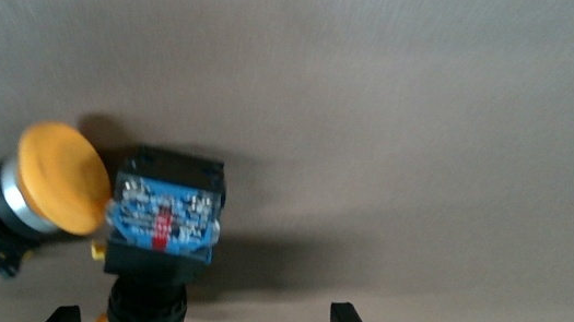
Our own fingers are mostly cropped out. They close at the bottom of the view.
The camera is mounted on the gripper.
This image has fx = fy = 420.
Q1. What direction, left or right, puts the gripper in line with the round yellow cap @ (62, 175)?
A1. left

